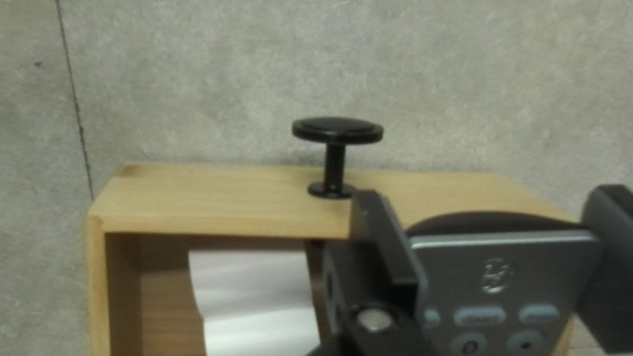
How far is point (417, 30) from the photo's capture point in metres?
0.257

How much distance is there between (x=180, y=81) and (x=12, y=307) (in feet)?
0.428

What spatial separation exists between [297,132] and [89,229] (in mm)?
74

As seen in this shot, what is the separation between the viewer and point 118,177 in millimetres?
233

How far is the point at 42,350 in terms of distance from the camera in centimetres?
29.0

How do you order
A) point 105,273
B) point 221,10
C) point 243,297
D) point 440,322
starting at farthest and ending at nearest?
1. point 221,10
2. point 243,297
3. point 105,273
4. point 440,322

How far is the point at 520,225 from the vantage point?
0.167m

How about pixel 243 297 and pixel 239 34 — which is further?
pixel 239 34

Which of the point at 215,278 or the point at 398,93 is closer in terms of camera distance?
the point at 215,278

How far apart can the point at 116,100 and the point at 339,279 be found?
156mm

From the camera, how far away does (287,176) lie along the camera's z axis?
0.247m

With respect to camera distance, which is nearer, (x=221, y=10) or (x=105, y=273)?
(x=105, y=273)

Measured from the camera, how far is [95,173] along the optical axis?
263mm

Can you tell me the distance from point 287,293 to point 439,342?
0.241ft

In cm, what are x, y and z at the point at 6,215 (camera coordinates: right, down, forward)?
(-13.2, 1.6, 26.7)

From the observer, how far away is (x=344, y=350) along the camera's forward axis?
0.112 m

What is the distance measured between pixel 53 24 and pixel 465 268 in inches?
7.00

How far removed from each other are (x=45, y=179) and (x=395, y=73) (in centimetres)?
14.8

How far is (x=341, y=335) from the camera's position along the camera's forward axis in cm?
11.3

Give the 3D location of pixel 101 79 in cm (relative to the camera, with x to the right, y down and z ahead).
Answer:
(-8.4, -3.8, 25.2)

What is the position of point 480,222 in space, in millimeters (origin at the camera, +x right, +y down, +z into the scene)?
(41, 11, 169)

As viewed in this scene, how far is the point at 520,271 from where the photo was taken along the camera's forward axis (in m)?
0.161

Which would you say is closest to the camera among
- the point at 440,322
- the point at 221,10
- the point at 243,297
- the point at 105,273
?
the point at 440,322
